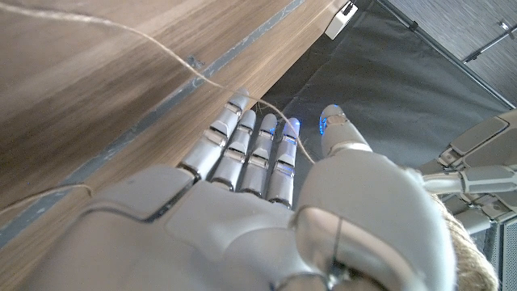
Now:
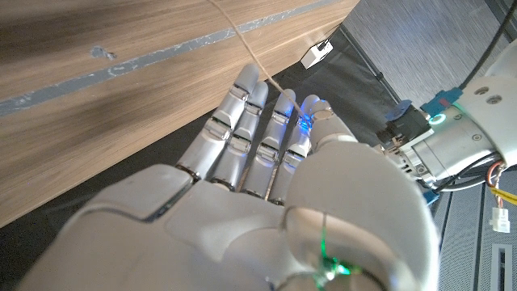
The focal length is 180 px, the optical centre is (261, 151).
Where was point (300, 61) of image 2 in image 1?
[324, 33]
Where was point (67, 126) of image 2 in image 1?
[156, 151]
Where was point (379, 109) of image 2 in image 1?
[419, 63]
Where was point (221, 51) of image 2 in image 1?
[273, 37]
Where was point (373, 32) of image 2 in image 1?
out of view
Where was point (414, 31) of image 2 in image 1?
out of view
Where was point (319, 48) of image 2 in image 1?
[344, 13]
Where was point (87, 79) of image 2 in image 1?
[177, 96]
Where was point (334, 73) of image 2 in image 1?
[362, 36]
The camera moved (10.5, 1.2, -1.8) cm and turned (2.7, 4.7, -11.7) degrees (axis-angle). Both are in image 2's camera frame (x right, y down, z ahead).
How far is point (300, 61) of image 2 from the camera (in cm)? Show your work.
Match in image 1: (324, 33)
Lens distortion: small, but non-square pixels can throw off triangulation
Depth by eye: about 79.3 cm
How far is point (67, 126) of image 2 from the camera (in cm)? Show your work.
Match in image 1: (156, 151)
Lens distortion: small
With the camera's turn undone = (156, 151) rotated by (-2.7, -4.7, 11.7) degrees = (137, 136)
Parallax in x = 137 - 67 = 70 px
Pixels from centre = 137 - 261 = -124 px
Depth = (focal length * move right - pixels from centre * move ahead) / parallax = (180 * 10.5 - (-124) * (-1.8)) / 70 = (1890 - 223.2) / 70 = 1666.8 / 70 = 23.8 cm
